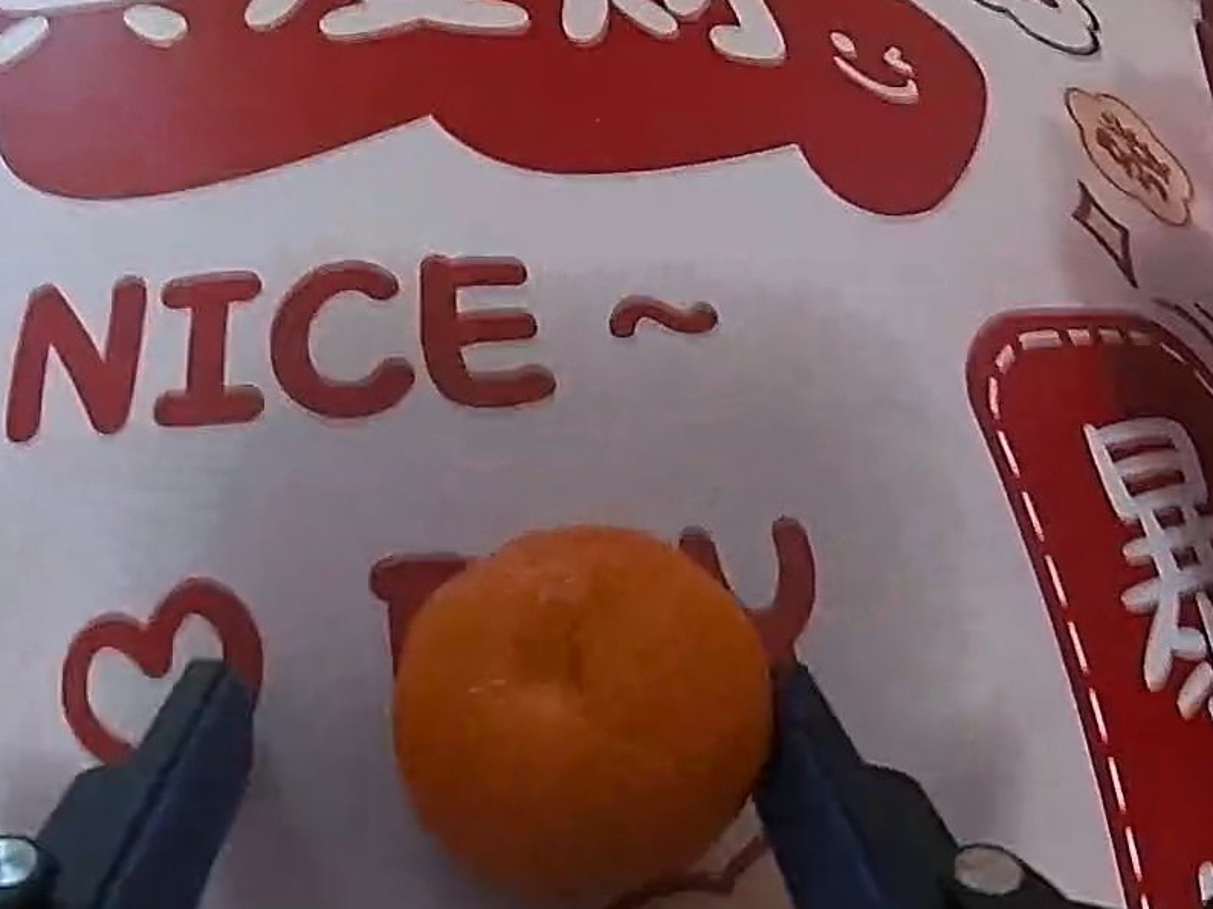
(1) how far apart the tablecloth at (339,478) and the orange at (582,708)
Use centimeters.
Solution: Approximately 6 cm.
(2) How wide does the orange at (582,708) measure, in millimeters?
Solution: Approximately 43 mm.
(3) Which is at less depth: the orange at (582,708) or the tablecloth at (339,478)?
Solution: The orange.
